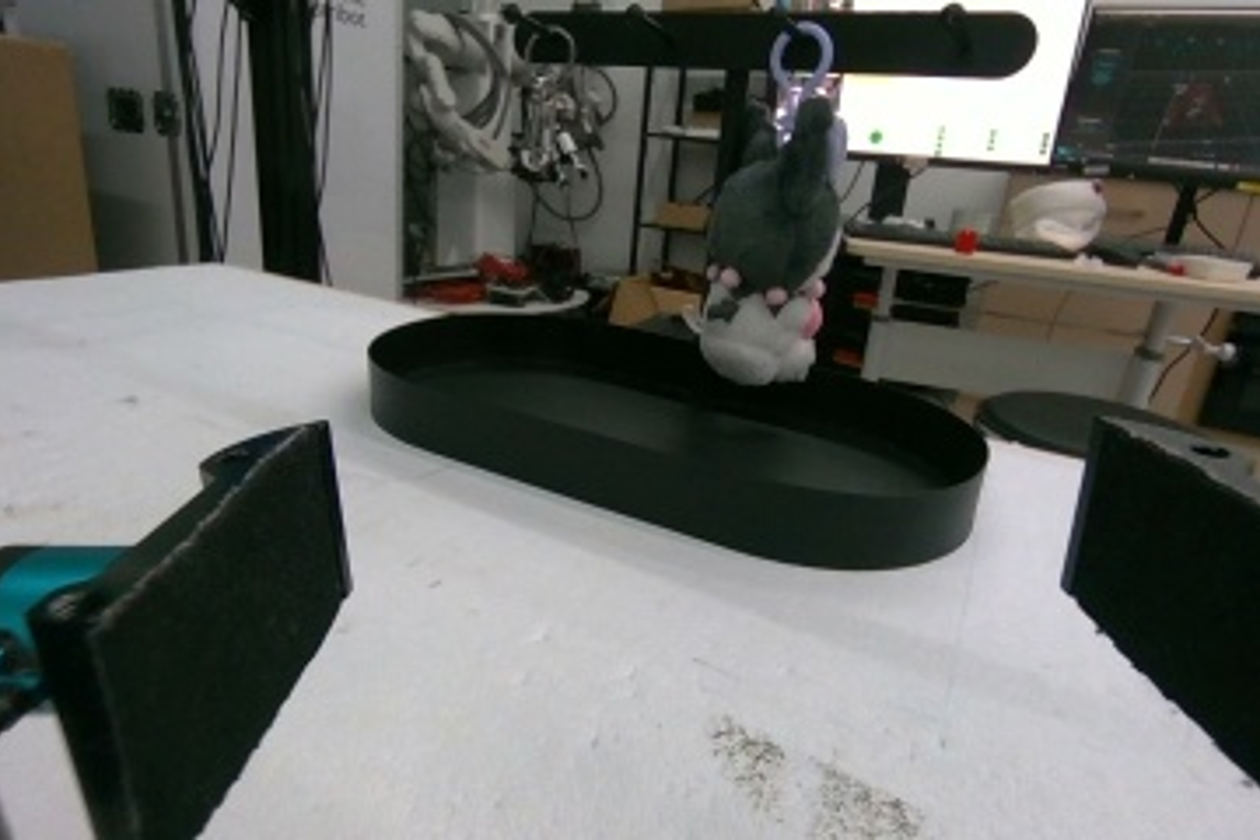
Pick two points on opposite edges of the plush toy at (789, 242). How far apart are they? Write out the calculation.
Physical span ≈ 5.7 cm
Opposite edges: (712, 227), (836, 251)
Span in pixels = √((836 - 712)² + (251 - 227)²) = 126 px
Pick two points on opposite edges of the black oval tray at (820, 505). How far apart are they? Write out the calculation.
Physical span ≈ 25.7 cm
Opposite edges: (368, 368), (975, 506)
Span in pixels = √((975 - 368)² + (506 - 368)²) = 622 px
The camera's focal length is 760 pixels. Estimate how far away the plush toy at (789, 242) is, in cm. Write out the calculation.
Distance = focal length · physical span / span in pixels = 760 · 5.7 / 126 = 34.4 cm
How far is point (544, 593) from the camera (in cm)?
23.6
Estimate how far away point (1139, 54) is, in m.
1.484
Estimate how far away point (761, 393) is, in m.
0.410
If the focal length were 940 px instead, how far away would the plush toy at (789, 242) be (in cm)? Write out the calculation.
Distance = focal length · physical span / span in pixels = 940 · 5.7 / 126 = 42.5 cm
